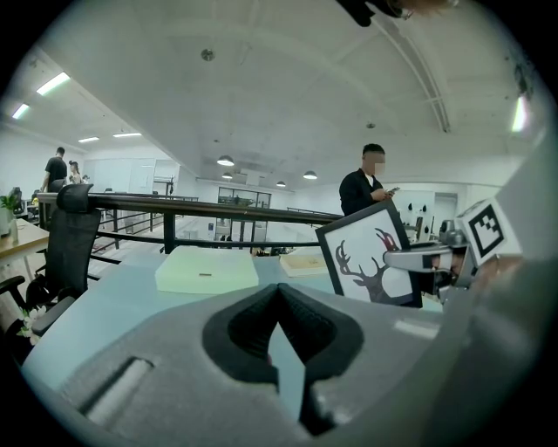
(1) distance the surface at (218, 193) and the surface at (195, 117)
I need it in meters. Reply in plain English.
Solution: As the crow flies, the surface at (218, 193) to the surface at (195, 117) is 3.44m.
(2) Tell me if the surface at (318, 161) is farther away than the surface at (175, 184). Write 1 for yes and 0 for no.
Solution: 1
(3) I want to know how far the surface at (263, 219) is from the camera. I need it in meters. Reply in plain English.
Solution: The surface at (263, 219) appears at a camera distance of 0.80m.
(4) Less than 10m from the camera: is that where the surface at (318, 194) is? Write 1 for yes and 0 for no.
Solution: 1
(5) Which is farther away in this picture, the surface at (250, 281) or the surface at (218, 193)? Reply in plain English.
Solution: When the surface at (250, 281) and the surface at (218, 193) are compared by camera distance, the farther is the surface at (218, 193).
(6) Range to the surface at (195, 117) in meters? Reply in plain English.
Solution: From where the picture was taken, the surface at (195, 117) is about 2.53m away.
